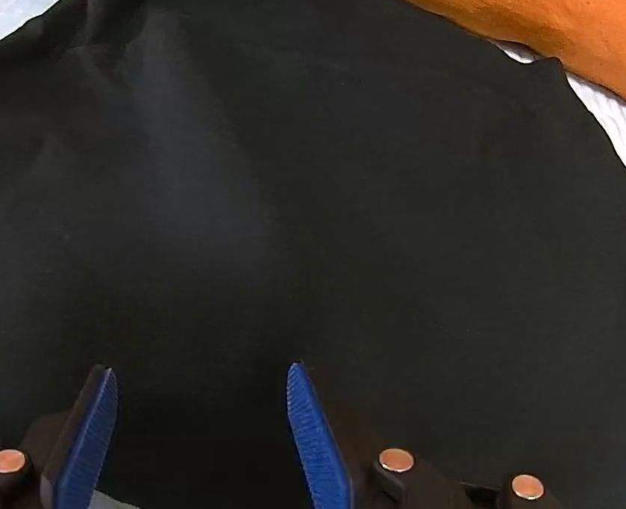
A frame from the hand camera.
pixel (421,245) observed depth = 20.5cm
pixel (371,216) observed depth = 20.9cm
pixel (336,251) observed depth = 19.4cm
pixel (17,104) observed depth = 20.4cm
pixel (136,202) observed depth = 18.4cm
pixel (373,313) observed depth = 18.0cm
